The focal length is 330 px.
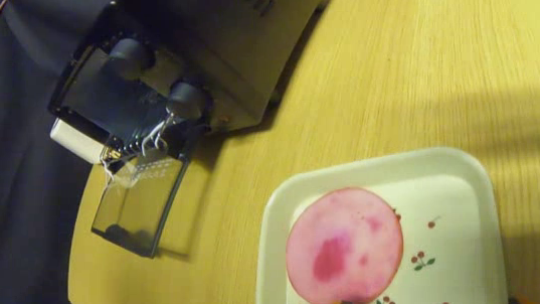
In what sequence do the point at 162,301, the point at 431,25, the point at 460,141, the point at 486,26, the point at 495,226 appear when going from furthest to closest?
1. the point at 162,301
2. the point at 431,25
3. the point at 486,26
4. the point at 460,141
5. the point at 495,226

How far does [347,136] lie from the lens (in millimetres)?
250

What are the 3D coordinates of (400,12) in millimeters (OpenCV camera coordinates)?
(121, -173, 303)

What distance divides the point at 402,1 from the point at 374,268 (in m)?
0.318

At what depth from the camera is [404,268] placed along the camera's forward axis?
0.164 m

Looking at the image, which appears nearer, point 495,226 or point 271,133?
point 495,226

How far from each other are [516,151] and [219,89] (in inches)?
9.07

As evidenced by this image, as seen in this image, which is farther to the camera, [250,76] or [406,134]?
[250,76]

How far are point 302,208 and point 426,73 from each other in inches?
6.04

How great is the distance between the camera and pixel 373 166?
0.205m

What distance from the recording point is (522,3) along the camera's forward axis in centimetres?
20.5

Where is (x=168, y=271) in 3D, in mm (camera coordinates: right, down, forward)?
(-128, 140, 339)

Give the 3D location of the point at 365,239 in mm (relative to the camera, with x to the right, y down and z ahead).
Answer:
(56, 61, 190)

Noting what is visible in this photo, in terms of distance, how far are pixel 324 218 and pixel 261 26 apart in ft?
0.716

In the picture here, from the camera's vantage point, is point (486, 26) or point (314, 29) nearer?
point (486, 26)

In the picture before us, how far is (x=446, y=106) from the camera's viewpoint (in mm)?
202

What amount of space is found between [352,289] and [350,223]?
48 mm

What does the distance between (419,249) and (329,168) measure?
0.091 metres

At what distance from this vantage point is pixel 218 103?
0.287 m

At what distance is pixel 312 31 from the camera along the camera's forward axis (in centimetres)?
39.2

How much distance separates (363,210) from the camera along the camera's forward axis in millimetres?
201

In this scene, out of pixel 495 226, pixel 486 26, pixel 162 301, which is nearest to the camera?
pixel 495 226

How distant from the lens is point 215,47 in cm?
26.9
